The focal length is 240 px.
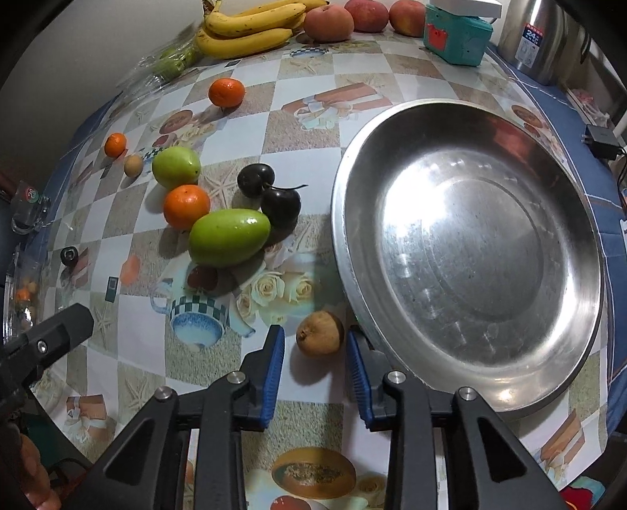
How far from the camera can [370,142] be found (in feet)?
0.47

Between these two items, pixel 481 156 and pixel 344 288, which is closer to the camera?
pixel 344 288

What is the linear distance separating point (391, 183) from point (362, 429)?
0.16m

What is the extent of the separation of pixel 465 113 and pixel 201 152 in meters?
0.25

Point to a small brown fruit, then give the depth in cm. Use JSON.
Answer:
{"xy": [320, 334], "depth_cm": 11.8}

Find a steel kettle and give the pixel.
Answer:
(551, 38)

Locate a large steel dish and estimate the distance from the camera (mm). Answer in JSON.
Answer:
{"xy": [464, 251], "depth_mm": 143}

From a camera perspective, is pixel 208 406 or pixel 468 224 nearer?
pixel 208 406

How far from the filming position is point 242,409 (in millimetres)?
63

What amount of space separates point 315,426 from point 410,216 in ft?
0.49

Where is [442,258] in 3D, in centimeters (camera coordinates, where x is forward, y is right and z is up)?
(14.4, 8.5, -0.2)

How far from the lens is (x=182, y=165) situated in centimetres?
16.7

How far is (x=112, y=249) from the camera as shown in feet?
0.62

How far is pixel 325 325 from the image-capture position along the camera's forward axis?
120 mm

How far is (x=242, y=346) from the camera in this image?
14.4cm

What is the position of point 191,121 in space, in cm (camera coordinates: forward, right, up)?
(22.9, -14.3, 16.0)

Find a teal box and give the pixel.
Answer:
(456, 39)

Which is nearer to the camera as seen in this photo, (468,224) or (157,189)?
(468,224)

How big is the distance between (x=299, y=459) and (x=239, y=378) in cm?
9.3

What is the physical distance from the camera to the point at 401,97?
19.2 centimetres

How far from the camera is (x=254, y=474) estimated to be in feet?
0.35

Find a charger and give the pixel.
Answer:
[600, 141]
